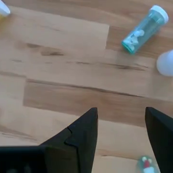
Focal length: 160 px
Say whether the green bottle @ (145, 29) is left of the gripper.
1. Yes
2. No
2
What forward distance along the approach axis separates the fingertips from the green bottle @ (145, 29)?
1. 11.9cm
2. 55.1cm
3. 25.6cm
1
